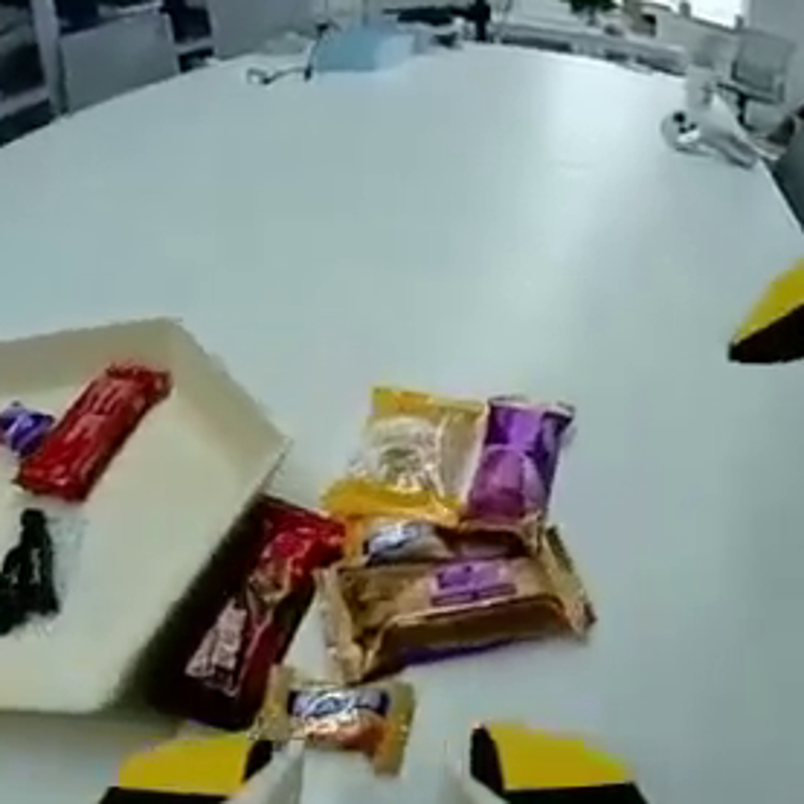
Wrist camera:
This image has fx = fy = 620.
- In top-left-origin pixel coordinates, is the y of the brown snack packet located at (393,613) minus the y of the yellow-wrapped snack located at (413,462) positive or negative?
- Positive.
- After mirroring the image left-to-right, which would appear higher, the brown snack packet located at (393,613) or the purple sweet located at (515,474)?
- The purple sweet.
- If the purple sweet rolls and bumps the brown snack packet located at (393,613), does the brown snack packet located at (393,613) get pushed right or left as the camera sees it?
- Left.
- To wedge a folded napkin into the gap between the brown snack packet located at (393,613) and the purple sweet, which side of the purple sweet should it go against, from the camera's view: right or left?
- Left.
